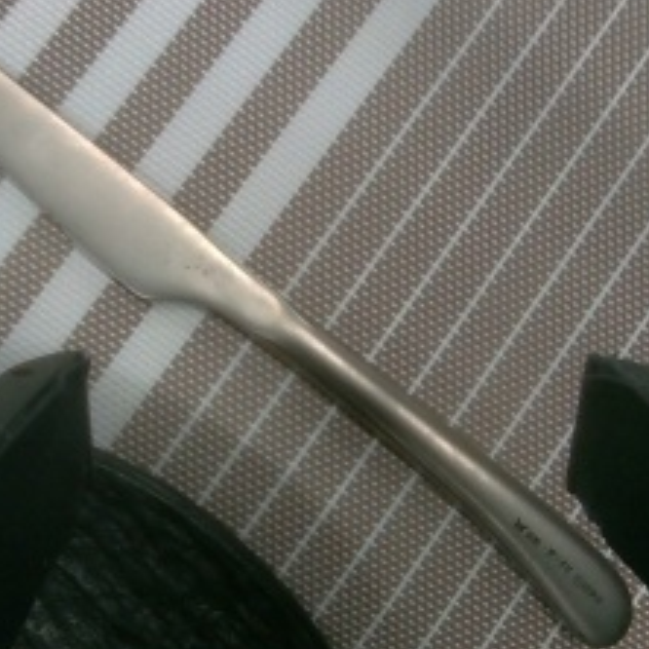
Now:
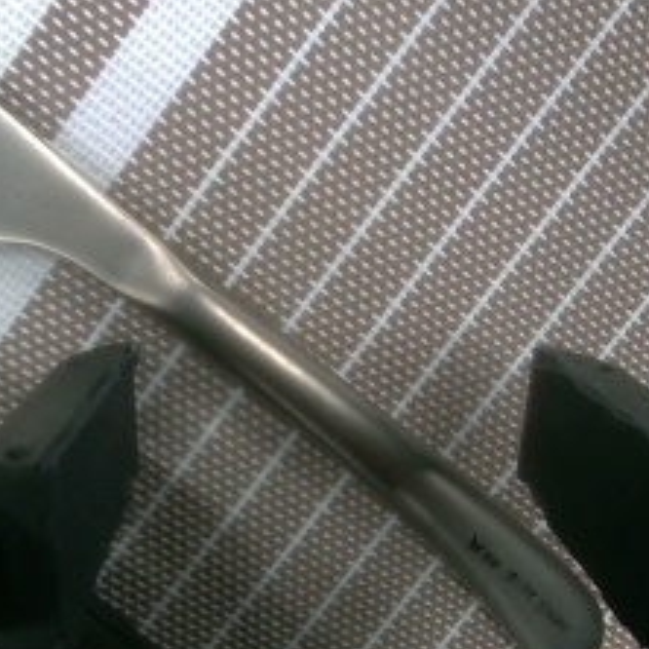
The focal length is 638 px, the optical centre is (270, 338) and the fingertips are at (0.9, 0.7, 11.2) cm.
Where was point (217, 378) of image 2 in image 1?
[318, 399]
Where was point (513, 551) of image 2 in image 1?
[554, 525]
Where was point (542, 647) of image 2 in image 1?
[585, 615]
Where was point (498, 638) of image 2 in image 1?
[546, 618]
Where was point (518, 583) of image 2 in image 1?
[556, 559]
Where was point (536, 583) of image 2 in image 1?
[572, 560]
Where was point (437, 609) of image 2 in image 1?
[494, 589]
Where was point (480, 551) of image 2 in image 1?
[524, 530]
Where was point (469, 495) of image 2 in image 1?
[515, 489]
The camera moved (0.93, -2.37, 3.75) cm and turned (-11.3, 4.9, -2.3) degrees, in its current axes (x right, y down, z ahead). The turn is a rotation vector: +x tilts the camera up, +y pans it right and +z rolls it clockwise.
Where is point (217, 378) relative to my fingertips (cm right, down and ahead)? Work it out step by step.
In image 1: (318, 399)
Lens distortion: small
Without the rotation = (318, 399) rotated by (11.3, -4.9, 2.3) degrees = (263, 274)
Shift in y = 274 - 378 = -104 px
Pixels from centre = 274 - 338 = -64 px
Depth = (focal length · move down - pixels from centre · move ahead) / shift = (638 · (-2.37) - (-64) · 3.75) / (-104) = (-1512.06 - (-240)) / (-104) = -1272.06 / (-104) = 12.2 cm
Right of the camera = (x - centre x) · depth / focal length = (217 - 270) · 12.2 / 638 = -1.0 cm
Down from the camera = (y - centre y) · depth / focal length = (378 - 338) · 12.2 / 638 = 0.8 cm
From the fingertips = (right, down, depth) - fingertips = (-1.0, 0.8, 12.2) - (0.9, 0.7, 11.2) = (-1.9, 0.1, 1.0) cm
Would the fingertips close on that exact spot? maybe
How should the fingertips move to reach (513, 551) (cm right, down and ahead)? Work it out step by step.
In image 1: (554, 525)
Lens distortion: small
Without the rotation = (554, 525) rotated by (11.3, -4.9, 2.3) degrees = (477, 400)
Shift in y = 400 - 551 = -151 px
Pixels from centre = 400 - 338 = 62 px
Depth = (focal length · move down - pixels from centre · move ahead) / shift = (638 · (-2.37) - 62 · 3.75) / (-151) = (-1512.06 - 232.5) / (-151) = -1744.56 / (-151) = 11.6 cm
Right of the camera = (x - centre x) · depth / focal length = (513 - 270) · 11.6 / 638 = 4.4 cm
Down from the camera = (y - centre y) · depth / focal length = (551 - 338) · 11.6 / 638 = 3.9 cm
From the fingertips = (right, down, depth) - fingertips = (4.4, 3.9, 11.6) - (0.9, 0.7, 11.2) = (3.5, 3.2, 0.4) cm
Would the fingertips close on that exact spot? no
